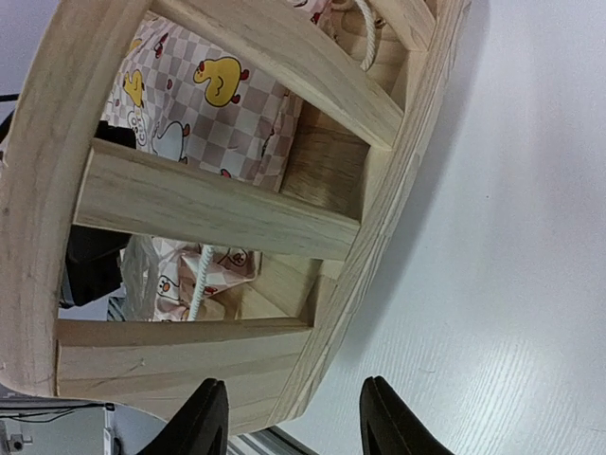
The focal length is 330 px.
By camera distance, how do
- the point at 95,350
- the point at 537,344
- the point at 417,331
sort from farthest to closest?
1. the point at 417,331
2. the point at 537,344
3. the point at 95,350

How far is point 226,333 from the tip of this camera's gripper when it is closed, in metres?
0.074

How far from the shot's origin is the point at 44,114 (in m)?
0.067

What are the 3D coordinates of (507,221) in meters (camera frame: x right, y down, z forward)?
(0.178, -0.006, 0.235)

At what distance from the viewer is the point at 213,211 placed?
0.120 metres

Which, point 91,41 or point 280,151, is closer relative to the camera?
point 91,41

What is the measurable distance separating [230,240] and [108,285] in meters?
0.084

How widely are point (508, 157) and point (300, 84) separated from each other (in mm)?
216

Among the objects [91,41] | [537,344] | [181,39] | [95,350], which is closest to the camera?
[91,41]

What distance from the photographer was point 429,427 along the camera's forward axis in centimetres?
24.5

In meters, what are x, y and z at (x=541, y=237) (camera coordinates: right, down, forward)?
(0.199, 0.007, 0.213)

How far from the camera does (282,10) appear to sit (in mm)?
104

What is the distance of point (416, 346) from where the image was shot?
0.271 metres

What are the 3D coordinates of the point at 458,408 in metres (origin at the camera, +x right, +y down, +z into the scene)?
(0.143, 0.158, 0.232)

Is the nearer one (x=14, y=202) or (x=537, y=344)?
(x=14, y=202)

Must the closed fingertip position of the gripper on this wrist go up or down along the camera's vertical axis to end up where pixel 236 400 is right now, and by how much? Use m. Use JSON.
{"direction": "down", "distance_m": 0.053}

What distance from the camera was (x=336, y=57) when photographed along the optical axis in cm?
13.1

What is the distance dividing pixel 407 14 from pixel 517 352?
0.851 feet

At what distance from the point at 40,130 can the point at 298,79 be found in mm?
96

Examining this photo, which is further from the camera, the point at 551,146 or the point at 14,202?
the point at 551,146

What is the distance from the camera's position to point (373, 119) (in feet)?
0.539

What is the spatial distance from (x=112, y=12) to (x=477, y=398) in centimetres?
33.1

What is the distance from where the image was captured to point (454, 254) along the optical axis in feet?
0.862

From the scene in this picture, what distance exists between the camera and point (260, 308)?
10.54 inches

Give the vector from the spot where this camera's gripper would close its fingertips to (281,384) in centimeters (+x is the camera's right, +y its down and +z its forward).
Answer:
(-0.9, 5.6, 11.4)

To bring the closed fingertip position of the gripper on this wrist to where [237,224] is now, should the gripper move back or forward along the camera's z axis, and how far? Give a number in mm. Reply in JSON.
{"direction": "forward", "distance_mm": 37}

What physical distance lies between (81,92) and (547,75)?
0.341m
